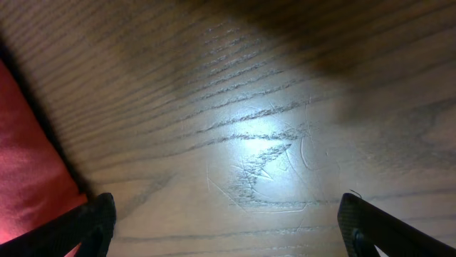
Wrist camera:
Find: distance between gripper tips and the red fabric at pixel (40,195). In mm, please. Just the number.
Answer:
141
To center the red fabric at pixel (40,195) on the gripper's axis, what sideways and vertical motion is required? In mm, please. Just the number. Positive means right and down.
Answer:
-127, 36
